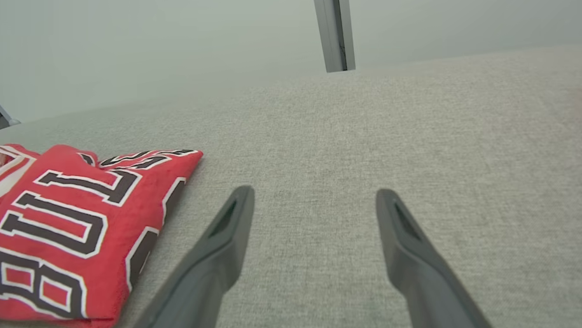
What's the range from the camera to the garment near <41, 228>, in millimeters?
The garment near <41, 228> sits about 175 millimetres away.
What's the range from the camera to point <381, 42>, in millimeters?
Maybe 620 millimetres.
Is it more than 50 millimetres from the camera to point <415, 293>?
Yes.
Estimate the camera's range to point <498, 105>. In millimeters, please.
Its depth is about 234 millimetres.
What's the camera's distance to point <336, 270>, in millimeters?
Maybe 153 millimetres.
